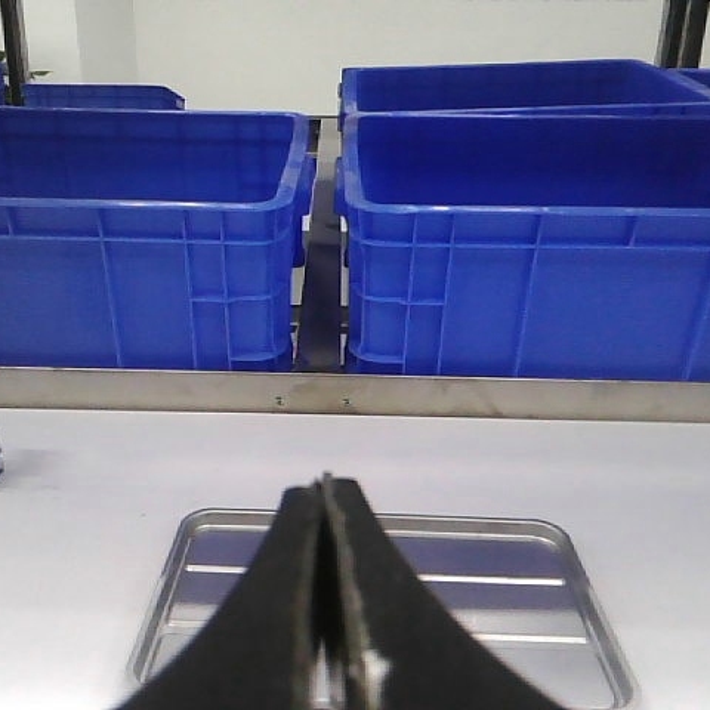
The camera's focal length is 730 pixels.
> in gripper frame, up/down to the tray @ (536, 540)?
Down: 8 inches
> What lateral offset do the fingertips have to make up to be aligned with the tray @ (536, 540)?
Right: 5 inches
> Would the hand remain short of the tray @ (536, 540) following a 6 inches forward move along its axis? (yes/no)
Yes
